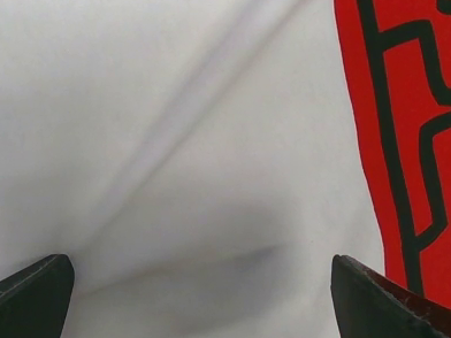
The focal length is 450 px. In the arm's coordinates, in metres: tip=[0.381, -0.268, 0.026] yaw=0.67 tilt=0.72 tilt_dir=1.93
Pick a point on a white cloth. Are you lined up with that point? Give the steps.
White cloth: at (109, 90)
Where the gripper would land if lowered vertically: (188, 251)
Offset right in the image ≈ -0.026 m
Offset up in the image ≈ 0.058 m
Image right, in the arm's axes = (cos(yaw), sin(yaw)) = (cos(0.67), sin(0.67)) = (0.784, 0.621)
Image up, in the arm's axes = (-sin(yaw), cos(yaw)) = (-0.621, 0.784)
Move = offset right × image right + offset up × image up = -0.026 × (0.784, 0.621) + 0.058 × (-0.621, 0.784) = (-0.056, 0.029) m
Goal = tip + move = (0.381, -0.268) + (-0.056, 0.029) = (0.325, -0.239) m
Length of the move = √((-0.056)² + 0.029²) = 0.063 m
Lined up (within 0.02 m)? 0.063 ≥ 0.02, so no
